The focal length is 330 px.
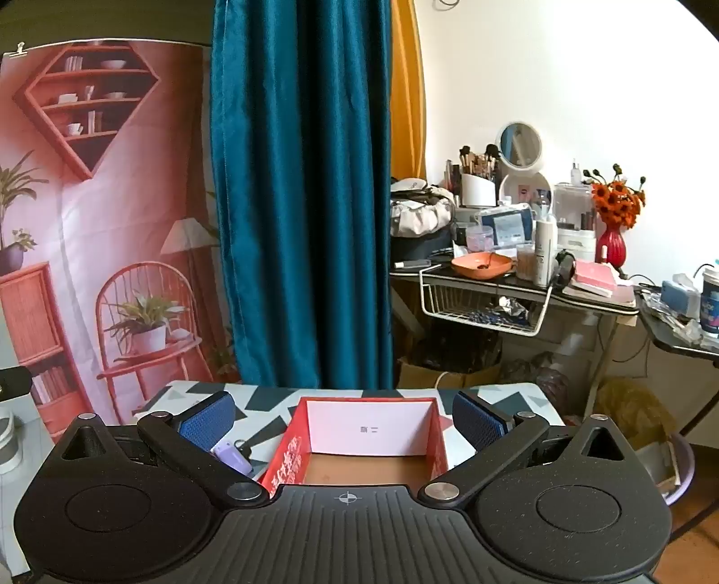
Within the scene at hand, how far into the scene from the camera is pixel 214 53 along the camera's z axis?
1.766 ft

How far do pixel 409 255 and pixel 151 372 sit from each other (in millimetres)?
1045

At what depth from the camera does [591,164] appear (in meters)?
0.95

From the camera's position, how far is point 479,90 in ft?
3.62

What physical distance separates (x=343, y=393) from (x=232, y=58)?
2.774 ft

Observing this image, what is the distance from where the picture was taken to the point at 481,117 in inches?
44.89

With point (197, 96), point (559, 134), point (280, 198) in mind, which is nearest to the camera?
point (280, 198)

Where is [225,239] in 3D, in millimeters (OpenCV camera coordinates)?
(-267, -173, 720)

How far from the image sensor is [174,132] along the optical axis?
111.0 centimetres

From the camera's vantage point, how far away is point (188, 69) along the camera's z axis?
1.06m

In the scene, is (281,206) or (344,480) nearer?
(344,480)

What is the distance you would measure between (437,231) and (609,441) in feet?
3.49

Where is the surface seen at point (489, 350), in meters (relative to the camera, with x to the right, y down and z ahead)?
(0.585, 0.136, 1.263)

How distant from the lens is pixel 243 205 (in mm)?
695

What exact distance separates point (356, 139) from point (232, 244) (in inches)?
15.62

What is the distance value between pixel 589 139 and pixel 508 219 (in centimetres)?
57.3

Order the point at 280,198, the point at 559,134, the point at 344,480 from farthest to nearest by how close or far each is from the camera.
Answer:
the point at 559,134 → the point at 280,198 → the point at 344,480

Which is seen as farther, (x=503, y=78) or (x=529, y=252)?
(x=503, y=78)

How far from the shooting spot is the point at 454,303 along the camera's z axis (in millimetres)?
935

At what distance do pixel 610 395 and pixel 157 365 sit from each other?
1.82m

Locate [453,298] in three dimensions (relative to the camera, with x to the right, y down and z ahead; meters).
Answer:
(0.314, -0.049, 0.930)

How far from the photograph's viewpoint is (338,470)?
21.69 inches

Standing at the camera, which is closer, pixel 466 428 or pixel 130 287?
pixel 466 428
